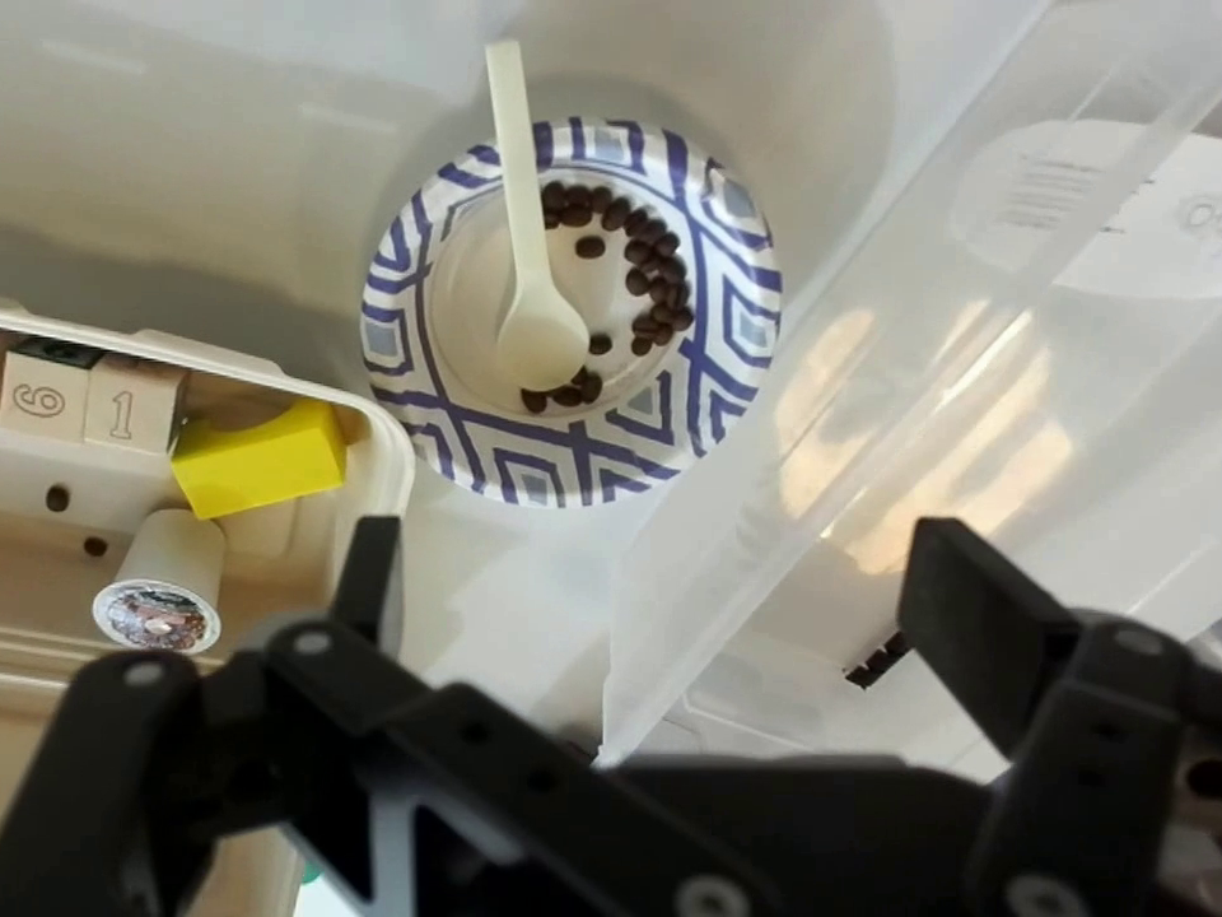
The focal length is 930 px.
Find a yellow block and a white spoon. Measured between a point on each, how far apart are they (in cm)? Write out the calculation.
Yellow block: at (243, 469), depth ≈ 35.7 cm
White spoon: at (544, 335), depth ≈ 36.1 cm
Gap across the image ≈ 12.6 cm
Depth gap = 36.1 − 35.7 = 0.4 cm
Straight-line distance = √(gap across the image² + depth gap²) = √(12.6² + 0.4²) = 12.6 cm
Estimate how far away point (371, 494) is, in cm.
37.0
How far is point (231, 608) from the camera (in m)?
0.417
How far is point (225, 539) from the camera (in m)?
0.412
